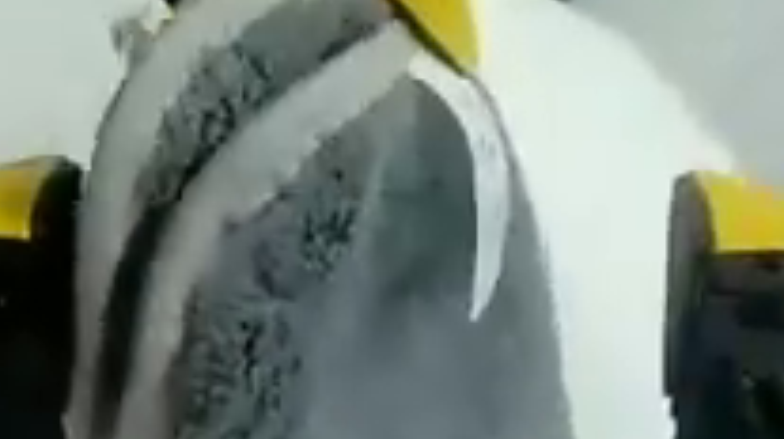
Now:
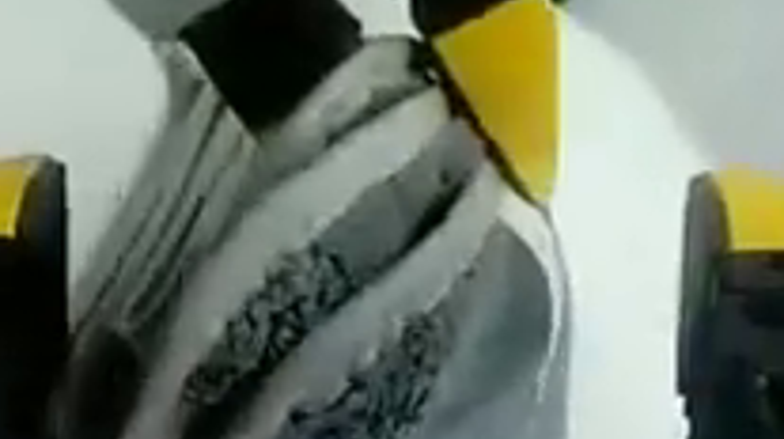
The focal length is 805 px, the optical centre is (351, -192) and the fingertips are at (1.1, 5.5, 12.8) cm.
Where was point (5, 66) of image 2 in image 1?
out of view
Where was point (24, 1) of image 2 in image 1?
[7, 1]
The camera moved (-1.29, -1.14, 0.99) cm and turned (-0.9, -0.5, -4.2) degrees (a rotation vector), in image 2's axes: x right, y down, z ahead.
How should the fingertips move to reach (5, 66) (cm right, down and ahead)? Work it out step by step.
Match in image 1: out of view, so can't triangulate
Estimated depth: about 25.1 cm
Right of the camera: about -12.0 cm
Down from the camera: about 9.0 cm
From the fingertips = (right, down, depth) - fingertips = (-12.0, 9.0, 25.1) - (1.1, 5.5, 12.8) = (-13.1, 3.5, 12.3) cm
Between the fingers? no
